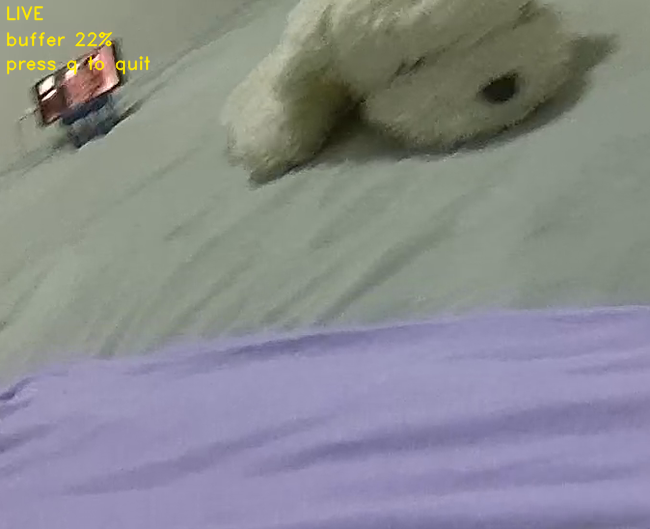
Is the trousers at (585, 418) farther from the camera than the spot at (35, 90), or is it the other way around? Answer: the spot at (35, 90)
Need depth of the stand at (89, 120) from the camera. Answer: 107.6 centimetres
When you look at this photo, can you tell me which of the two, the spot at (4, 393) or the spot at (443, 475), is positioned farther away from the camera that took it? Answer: the spot at (4, 393)
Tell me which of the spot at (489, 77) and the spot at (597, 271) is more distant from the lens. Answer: the spot at (489, 77)
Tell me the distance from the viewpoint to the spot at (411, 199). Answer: 33.3 centimetres
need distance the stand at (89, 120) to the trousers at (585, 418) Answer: 104.3 centimetres
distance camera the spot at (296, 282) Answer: 31.2 centimetres
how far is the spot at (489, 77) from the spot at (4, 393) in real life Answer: 29.4 centimetres
